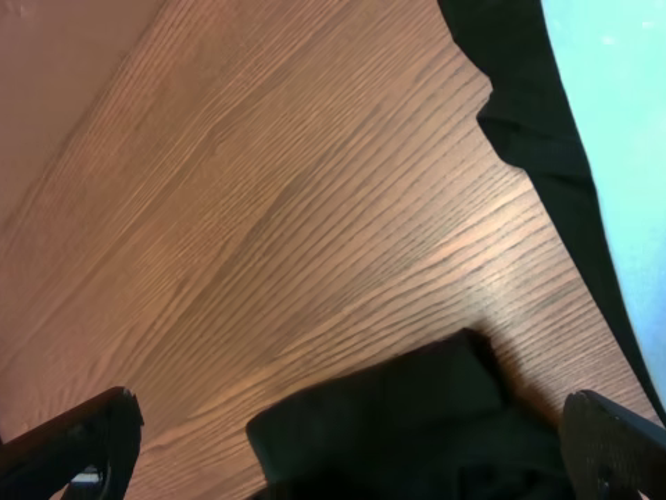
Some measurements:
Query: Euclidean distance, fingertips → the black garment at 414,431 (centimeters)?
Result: 26.6
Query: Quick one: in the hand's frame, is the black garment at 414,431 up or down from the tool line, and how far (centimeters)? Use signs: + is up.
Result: -19.2
